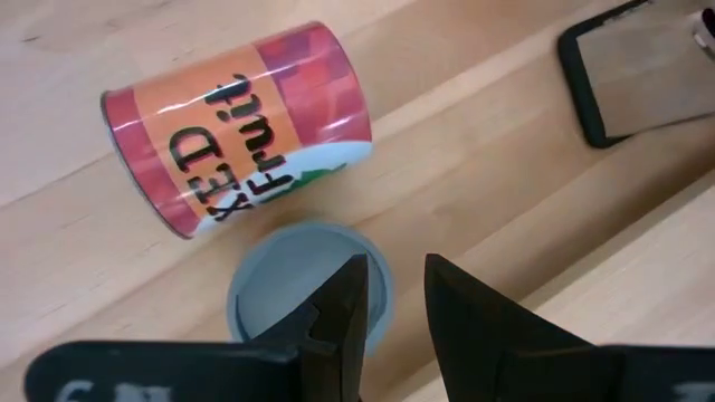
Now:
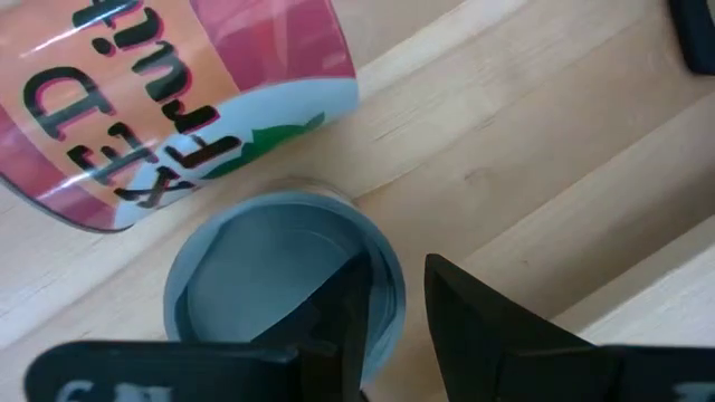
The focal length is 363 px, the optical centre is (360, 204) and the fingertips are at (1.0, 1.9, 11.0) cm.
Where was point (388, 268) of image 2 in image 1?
[382, 275]
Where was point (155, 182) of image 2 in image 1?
[233, 203]
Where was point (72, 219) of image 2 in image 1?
[171, 224]
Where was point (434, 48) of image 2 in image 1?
[412, 118]
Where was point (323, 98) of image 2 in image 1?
[348, 153]
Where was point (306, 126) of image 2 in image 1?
[333, 170]
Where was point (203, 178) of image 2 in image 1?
[261, 202]
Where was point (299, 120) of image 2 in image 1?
[331, 166]
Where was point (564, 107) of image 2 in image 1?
[505, 164]
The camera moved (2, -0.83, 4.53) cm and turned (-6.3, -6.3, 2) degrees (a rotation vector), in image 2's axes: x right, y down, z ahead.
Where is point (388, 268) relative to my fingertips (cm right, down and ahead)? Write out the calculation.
Match in image 1: (382, 275)
Lens distortion: small
Without the rotation = (382, 275) rotated by (6.3, 6.3, -2) degrees = (424, 233)
Disparity in x = 424 - 388 = 36 px
Pixels from centre = 424 - 360 = 64 px
Depth = (focal length × move right - pixels from centre × move ahead) / disparity = (363 × 2 - 64 × 4.53) / 36 = (726 - 289.92) / 36 = 436.08 / 36 = 12.1 cm
Right of the camera = (x - centre x) × depth / focal length = (388 - 360) × 12.1 / 363 = 0.9 cm
Down from the camera = (y - centre y) × depth / focal length = (268 - 204) × 12.1 / 363 = 2.1 cm
From the fingertips = (right, down, depth) - fingertips = (0.9, 2.1, 12.1) - (1.0, 1.9, 11.0) = (-0.1, 0.2, 1.1) cm
Would the fingertips close on that exact spot? maybe
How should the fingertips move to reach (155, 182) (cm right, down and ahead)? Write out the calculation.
Match in image 1: (233, 203)
Lens distortion: small
Without the rotation = (233, 203) rotated by (6.3, 6.3, -2) degrees = (275, 167)
Disparity in x = 275 - 155 = 120 px
Pixels from centre = 275 - 360 = -85 px
Depth = (focal length × move right - pixels from centre × move ahead) / disparity = (363 × 2 - (-85) × 4.53) / 120 = (726 - (-385.05)) / 120 = 1111.05 / 120 = 9.3 cm
Right of the camera = (x - centre x) × depth / focal length = (155 - 360) × 9.3 / 363 = -5.3 cm
Down from the camera = (y - centre y) × depth / focal length = (182 - 204) × 9.3 / 363 = -0.6 cm
From the fingertips = (right, down, depth) - fingertips = (-5.3, -0.6, 9.3) - (1.0, 1.9, 11.0) = (-6.3, -2.5, -1.7) cm
Would the fingertips close on that exact spot? no
